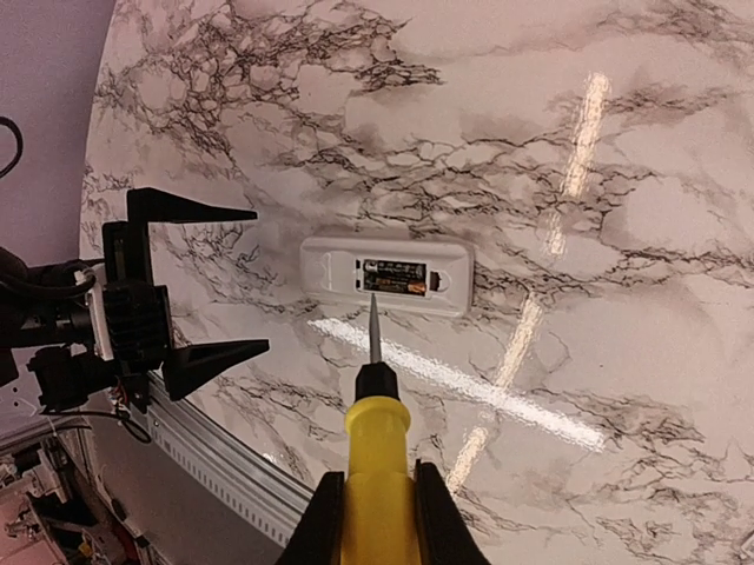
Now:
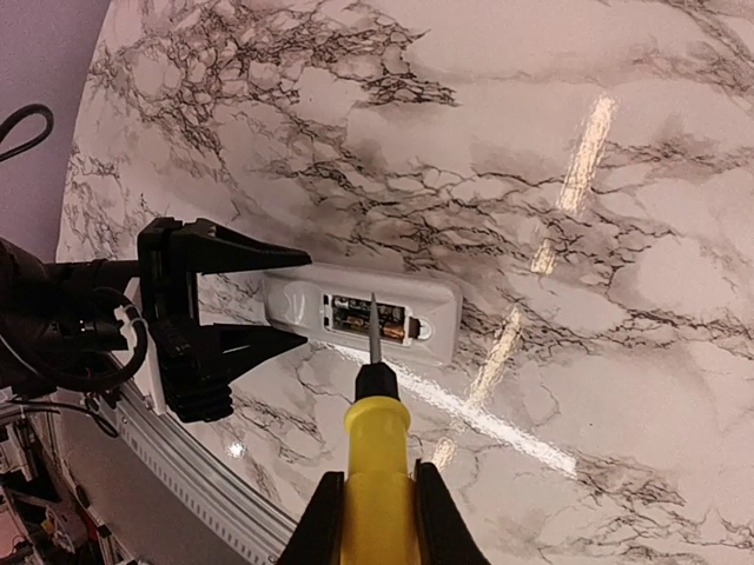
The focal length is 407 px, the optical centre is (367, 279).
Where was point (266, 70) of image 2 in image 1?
[266, 72]
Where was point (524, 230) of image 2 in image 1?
[516, 187]
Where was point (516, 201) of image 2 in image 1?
[505, 162]
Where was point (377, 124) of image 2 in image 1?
[372, 108]
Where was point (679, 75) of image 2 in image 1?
[642, 31]
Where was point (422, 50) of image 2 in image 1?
[405, 37]
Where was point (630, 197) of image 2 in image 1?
[610, 146]
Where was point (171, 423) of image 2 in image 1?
[202, 418]
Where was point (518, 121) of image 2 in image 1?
[499, 90]
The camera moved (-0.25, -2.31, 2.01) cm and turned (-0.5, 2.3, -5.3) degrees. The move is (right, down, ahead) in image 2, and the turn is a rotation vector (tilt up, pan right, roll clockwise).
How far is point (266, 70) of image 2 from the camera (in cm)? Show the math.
Same point in image 1: (266, 72)
Lens distortion: too large to triangulate
Depth ≈ 29.4 cm
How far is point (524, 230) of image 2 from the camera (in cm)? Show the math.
Same point in image 1: (516, 187)
Lens distortion: too large to triangulate
Depth ≈ 22.4 cm
